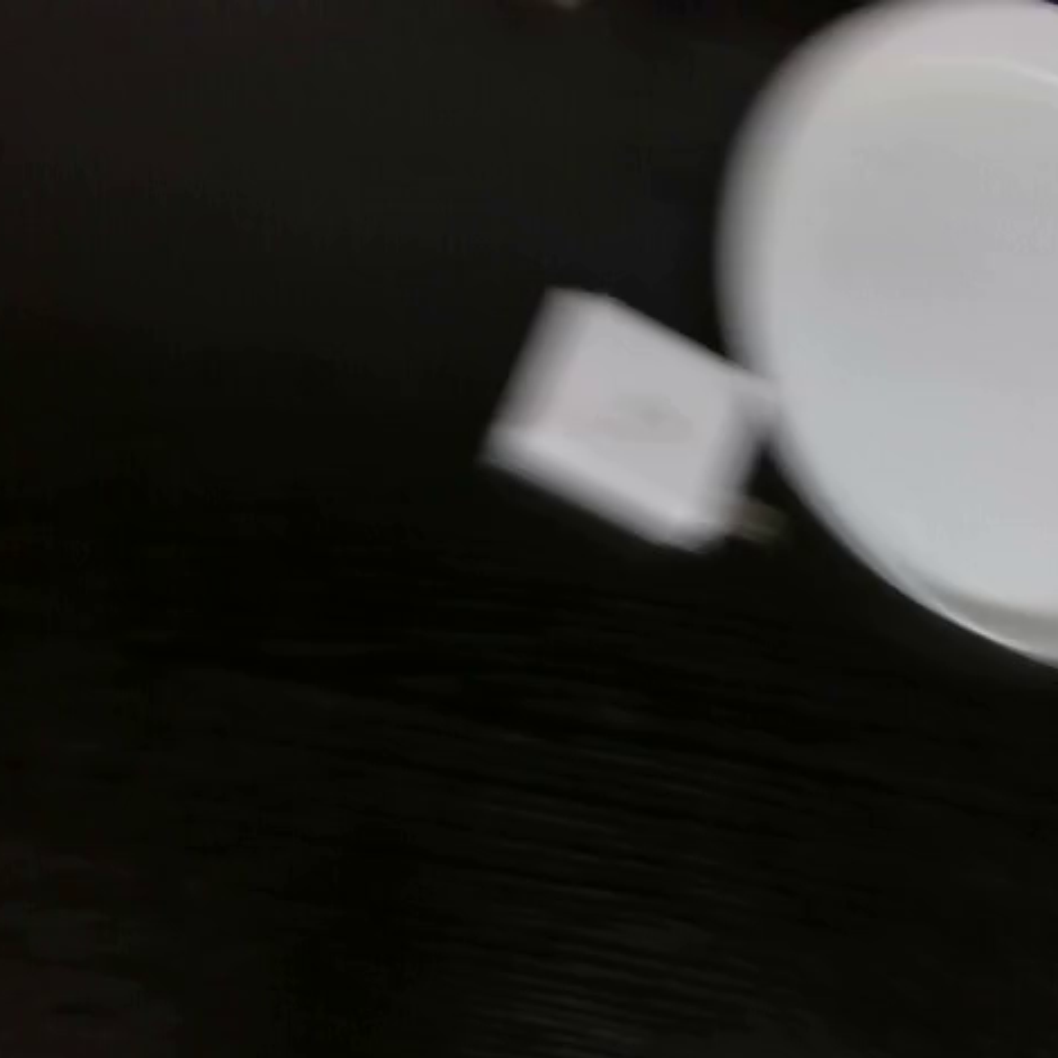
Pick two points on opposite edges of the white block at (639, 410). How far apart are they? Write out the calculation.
Real size ~ 5.3 cm
Opposite edges: (592, 509), (675, 337)
Size in pixels = sqrt((675 - 592)**2 + (509 - 337)**2) = 191 px
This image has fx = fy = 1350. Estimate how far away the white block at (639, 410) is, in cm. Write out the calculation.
Distance = focal length * real size / size in pixels = 1350 * 5.3 / 191 = 37.5 cm
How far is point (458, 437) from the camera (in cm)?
36.4
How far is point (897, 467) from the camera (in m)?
0.391
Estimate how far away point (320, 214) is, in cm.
36.8
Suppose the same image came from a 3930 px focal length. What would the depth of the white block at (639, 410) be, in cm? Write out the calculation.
Distance = focal length * real size / size in pixels = 3930 * 5.3 / 191 = 109.1 cm
